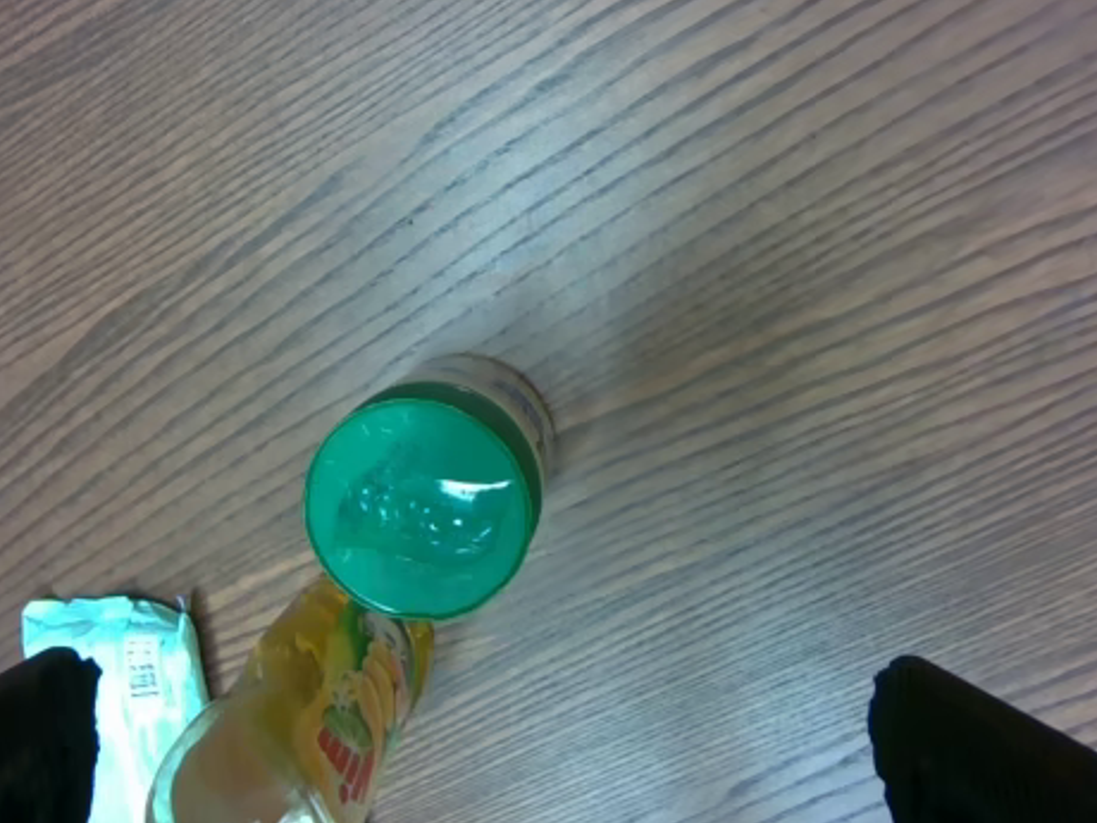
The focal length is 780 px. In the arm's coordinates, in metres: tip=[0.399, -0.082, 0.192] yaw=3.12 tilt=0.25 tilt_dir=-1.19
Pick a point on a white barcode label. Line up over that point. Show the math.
White barcode label: at (141, 650)
Going straight down, the gripper lands at: (559, 397)
Offset right in the picture ≈ -0.164 m
Offset up in the picture ≈ -0.103 m
Picture right, in the arm's axes = (cos(yaw), sin(yaw)) = (cos(3.12), sin(3.12)) = (-1.000, 0.022)
Picture up, in the arm's axes = (-sin(yaw), cos(yaw)) = (-0.022, -1.000)
Move = offset right × picture right + offset up × picture up = -0.164 × (-1.000, 0.022) + (-0.103) × (-0.022, -1.000) = (0.166, 0.099) m
Target = tip + move = (0.399, -0.082) + (0.166, 0.099) = (0.565, 0.017) m
Length of the move = √(0.166² + 0.099²) = 0.193 m
Lined up before the move (within 0.02 m)? 0.193 ≥ 0.02, so no
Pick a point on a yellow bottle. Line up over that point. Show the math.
Yellow bottle: at (275, 759)
Going straight down, the gripper lands at: (559, 397)
Offset right in the picture ≈ -0.073 m
Offset up in the picture ≈ -0.085 m
Picture right, in the arm's axes = (cos(yaw), sin(yaw)) = (cos(3.12), sin(3.12)) = (-1.000, 0.022)
Picture up, in the arm's axes = (-sin(yaw), cos(yaw)) = (-0.022, -1.000)
Move = offset right × picture right + offset up × picture up = -0.073 × (-1.000, 0.022) + (-0.085) × (-0.022, -1.000) = (0.075, 0.083) m
Target = tip + move = (0.399, -0.082) + (0.075, 0.083) = (0.474, 0.001) m
Length of the move = √(0.075² + 0.083²) = 0.112 m
Lined up before the move (within 0.02 m)? 0.112 ≥ 0.02, so no
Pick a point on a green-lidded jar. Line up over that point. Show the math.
Green-lidded jar: at (428, 471)
Going straight down, the gripper lands at: (559, 397)
Offset right in the picture ≈ -0.032 m
Offset up in the picture ≈ -0.006 m
Picture right, in the arm's axes = (cos(yaw), sin(yaw)) = (cos(3.12), sin(3.12)) = (-1.000, 0.022)
Picture up, in the arm's axes = (-sin(yaw), cos(yaw)) = (-0.022, -1.000)
Move = offset right × picture right + offset up × picture up = -0.032 × (-1.000, 0.022) + (-0.006) × (-0.022, -1.000) = (0.032, 0.005) m
Target = tip + move = (0.399, -0.082) + (0.032, 0.005) = (0.431, -0.077) m
Length of the move = √(0.032² + 0.005²) = 0.032 m
Lined up before the move (within 0.02 m)? 0.032 ≥ 0.02, so no
